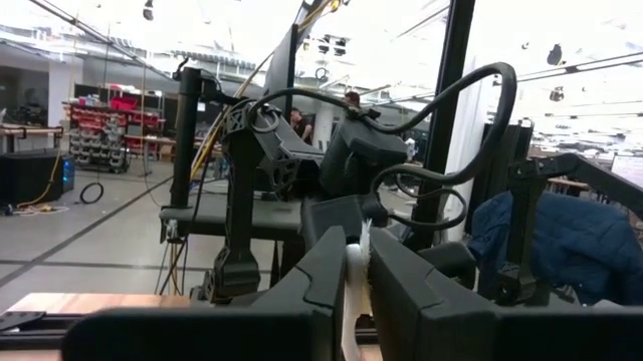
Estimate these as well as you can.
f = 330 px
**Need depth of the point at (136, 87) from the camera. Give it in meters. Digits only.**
5.01

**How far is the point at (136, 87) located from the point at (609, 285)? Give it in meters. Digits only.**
5.83

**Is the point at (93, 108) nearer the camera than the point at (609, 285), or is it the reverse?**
point at (609, 285)

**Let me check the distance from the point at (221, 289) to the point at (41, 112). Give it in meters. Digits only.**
5.75

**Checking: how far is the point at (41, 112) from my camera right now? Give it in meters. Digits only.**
4.62

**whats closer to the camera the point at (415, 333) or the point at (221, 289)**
point at (415, 333)

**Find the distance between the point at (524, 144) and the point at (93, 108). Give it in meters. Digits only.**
5.87

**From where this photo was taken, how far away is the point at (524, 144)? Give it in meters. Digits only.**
3.56

